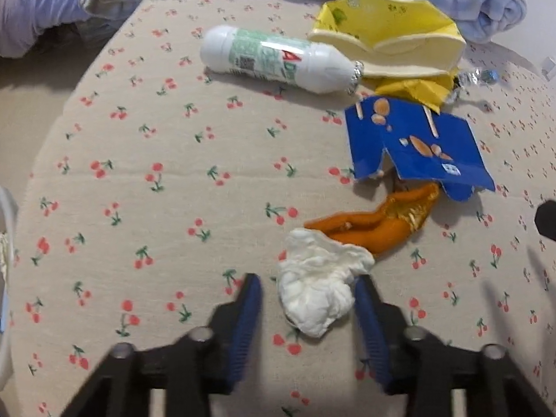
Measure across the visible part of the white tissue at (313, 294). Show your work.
Physical span ≈ 4.3 cm
Edge pixels: (300, 330), (334, 240)
Apparent span = √((334 - 300)² + (330 - 240)²) = 96 px
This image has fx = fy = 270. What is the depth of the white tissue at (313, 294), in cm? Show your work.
Depth = focal length × physical span / apparent span = 270 × 4.3 / 96 = 12.1 cm
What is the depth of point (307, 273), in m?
0.117
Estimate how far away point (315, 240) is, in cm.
12.0
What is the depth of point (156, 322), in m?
0.108
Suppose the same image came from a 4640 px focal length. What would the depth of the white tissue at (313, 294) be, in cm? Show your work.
Depth = focal length × physical span / apparent span = 4640 × 4.3 / 96 = 207.8 cm
